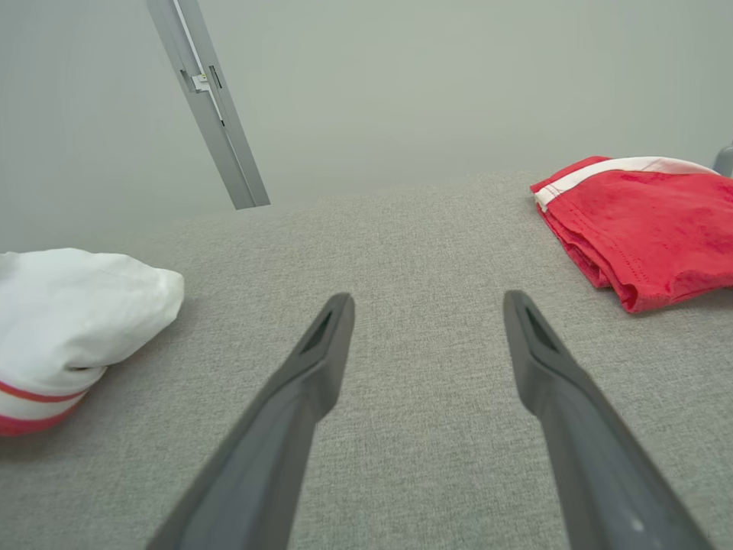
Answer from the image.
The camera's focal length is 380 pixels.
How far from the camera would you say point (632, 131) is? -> 0.66 m from the camera.
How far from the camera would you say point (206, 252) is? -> 0.38 m from the camera.
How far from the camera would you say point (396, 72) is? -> 0.64 m from the camera.
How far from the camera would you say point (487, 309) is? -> 0.24 m from the camera.
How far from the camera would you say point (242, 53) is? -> 0.63 m from the camera.
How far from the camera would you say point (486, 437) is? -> 0.18 m from the camera.
